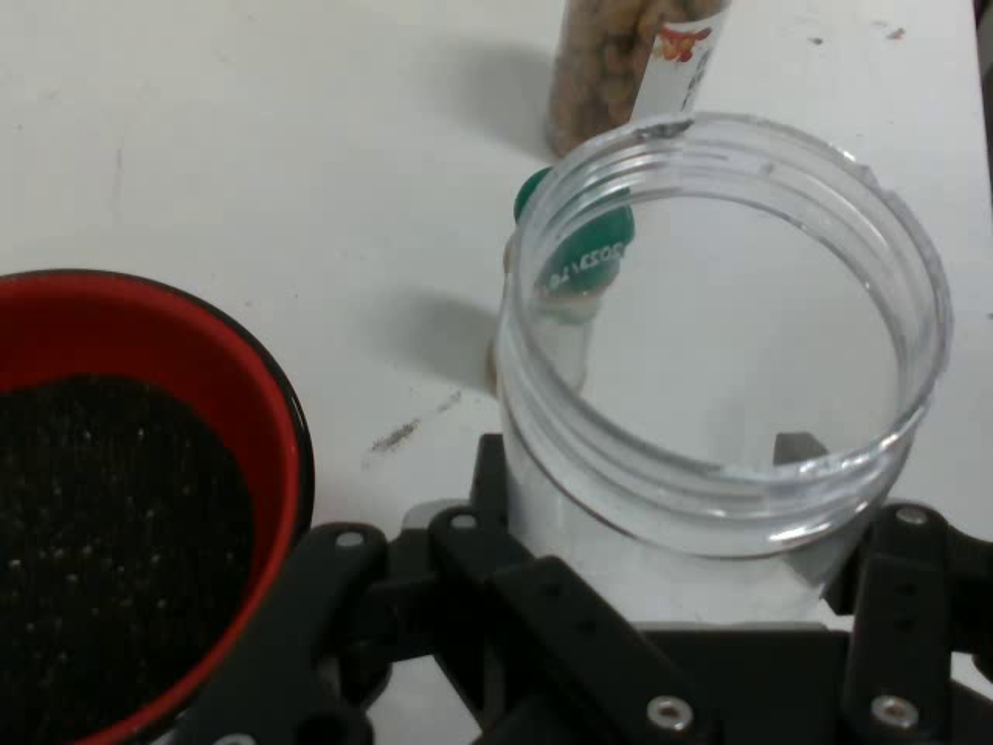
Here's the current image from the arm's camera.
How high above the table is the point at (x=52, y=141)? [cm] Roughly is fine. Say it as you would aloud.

zero centimetres

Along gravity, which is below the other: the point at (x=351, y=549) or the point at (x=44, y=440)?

the point at (x=44, y=440)

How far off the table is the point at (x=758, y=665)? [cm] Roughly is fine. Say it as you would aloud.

twenty-one centimetres

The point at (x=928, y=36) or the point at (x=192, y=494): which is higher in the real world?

the point at (x=192, y=494)

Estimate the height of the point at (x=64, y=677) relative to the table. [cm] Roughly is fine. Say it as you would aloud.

four centimetres

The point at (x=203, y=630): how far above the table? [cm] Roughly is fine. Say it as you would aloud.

two centimetres

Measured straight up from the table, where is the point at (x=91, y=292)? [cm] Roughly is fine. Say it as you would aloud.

six centimetres

